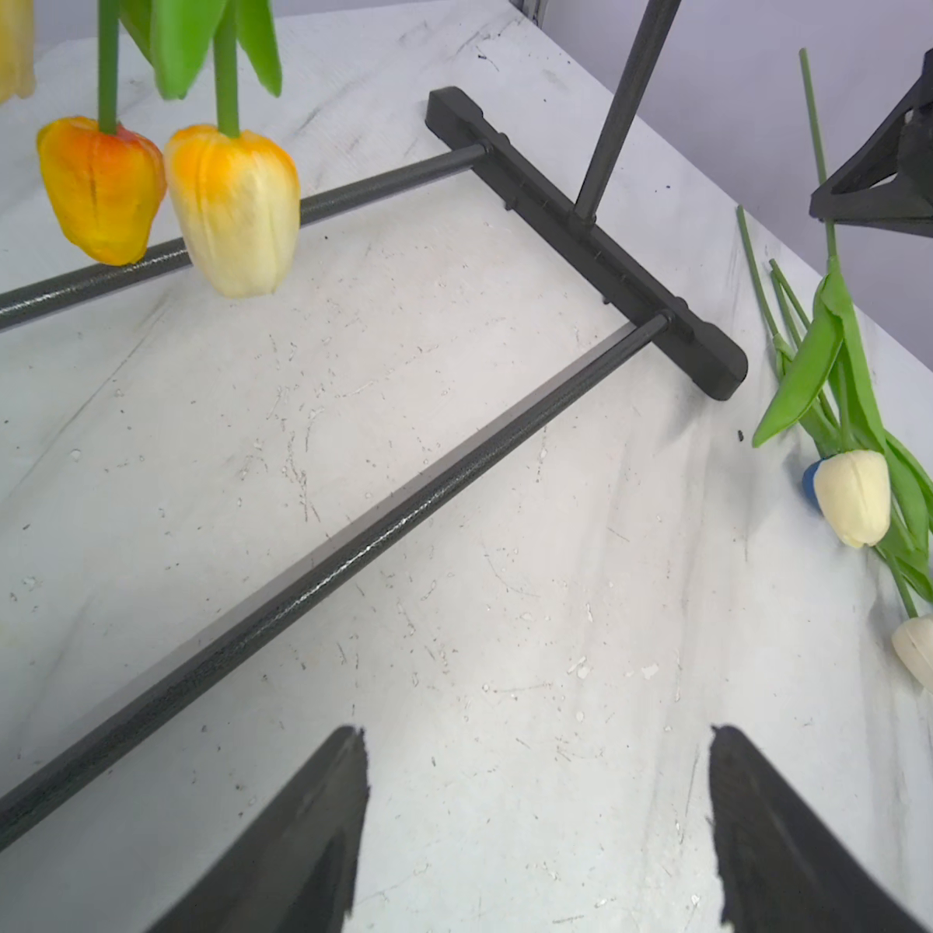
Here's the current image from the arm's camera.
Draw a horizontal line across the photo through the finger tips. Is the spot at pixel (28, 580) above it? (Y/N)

Y

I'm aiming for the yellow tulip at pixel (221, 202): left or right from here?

Left

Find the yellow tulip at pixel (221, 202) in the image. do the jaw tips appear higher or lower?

Lower

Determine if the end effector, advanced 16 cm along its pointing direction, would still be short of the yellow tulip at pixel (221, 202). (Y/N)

N

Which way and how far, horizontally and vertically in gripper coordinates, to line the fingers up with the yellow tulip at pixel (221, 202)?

Left by 9.3 cm and up by 8.2 cm

